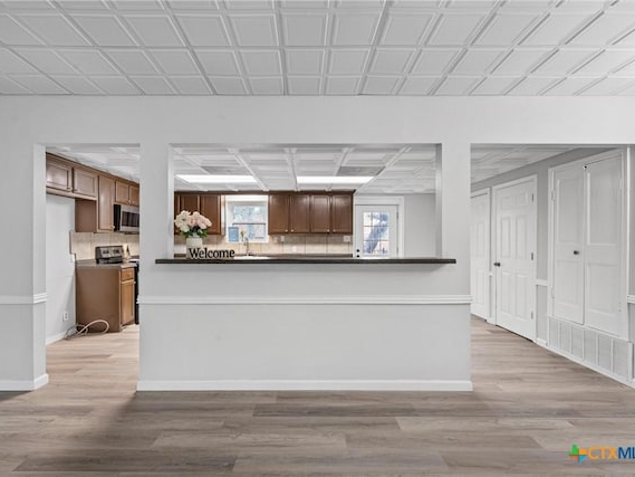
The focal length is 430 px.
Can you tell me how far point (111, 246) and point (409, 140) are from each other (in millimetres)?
4916

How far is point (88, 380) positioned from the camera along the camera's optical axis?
12.2 feet

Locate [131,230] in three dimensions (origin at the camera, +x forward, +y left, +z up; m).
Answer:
(6.64, 2.91, 0.12)

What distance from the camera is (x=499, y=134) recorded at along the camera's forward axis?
3.55 meters

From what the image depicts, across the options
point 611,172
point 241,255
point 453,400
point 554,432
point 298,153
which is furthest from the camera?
point 241,255

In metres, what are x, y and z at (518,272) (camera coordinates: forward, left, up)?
(5.93, -2.73, -0.45)

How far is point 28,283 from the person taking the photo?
344 cm

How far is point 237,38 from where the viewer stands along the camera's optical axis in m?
2.50

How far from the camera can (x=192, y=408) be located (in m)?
3.09

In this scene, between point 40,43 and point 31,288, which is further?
point 31,288

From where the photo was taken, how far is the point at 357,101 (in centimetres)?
352

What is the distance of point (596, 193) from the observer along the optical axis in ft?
13.9

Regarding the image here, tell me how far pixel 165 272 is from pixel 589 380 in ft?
12.4

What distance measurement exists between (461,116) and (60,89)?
3.18 meters

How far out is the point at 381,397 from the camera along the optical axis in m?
3.36

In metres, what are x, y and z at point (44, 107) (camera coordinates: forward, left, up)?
(3.43, 2.21, 1.06)

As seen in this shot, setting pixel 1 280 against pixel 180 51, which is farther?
pixel 1 280

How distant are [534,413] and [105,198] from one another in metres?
5.64

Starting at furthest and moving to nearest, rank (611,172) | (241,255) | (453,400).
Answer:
(241,255), (611,172), (453,400)

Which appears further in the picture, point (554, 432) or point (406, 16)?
point (554, 432)

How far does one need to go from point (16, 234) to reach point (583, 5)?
4127 millimetres

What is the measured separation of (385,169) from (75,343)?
4508 millimetres

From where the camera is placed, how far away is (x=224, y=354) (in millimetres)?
3494
